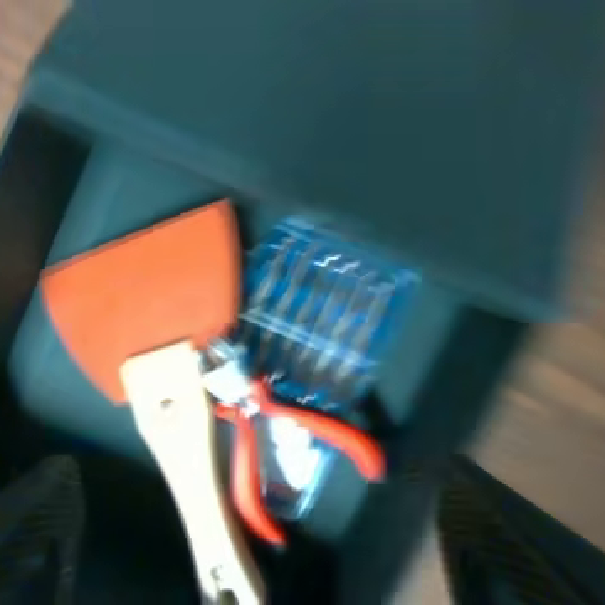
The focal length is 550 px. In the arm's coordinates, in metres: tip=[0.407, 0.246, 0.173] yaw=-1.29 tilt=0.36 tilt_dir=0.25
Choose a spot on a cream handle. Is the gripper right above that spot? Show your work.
Cream handle: at (162, 372)
Where the gripper would land: (253, 345)
Error right in the image ≈ -0.042 m
Error up in the image ≈ -0.008 m
Image right, in the arm's axes = (cos(yaw), sin(yaw)) = (cos(-1.29), sin(-1.29)) = (0.277, -0.961)
Image up, in the arm's axes = (-sin(yaw), cos(yaw)) = (0.961, 0.277)
Move = error right · image right + error up · image up = -0.042 · (0.277, -0.961) + (-0.008) · (0.961, 0.277) = (-0.019, 0.038) m
Goal = tip + move = (0.407, 0.246) + (-0.019, 0.038) = (0.388, 0.284) m
Length of the move = √((-0.019)² + 0.038²) = 0.042 m
Lined up (within 0.02 m)? 0.042 ≥ 0.02, so no
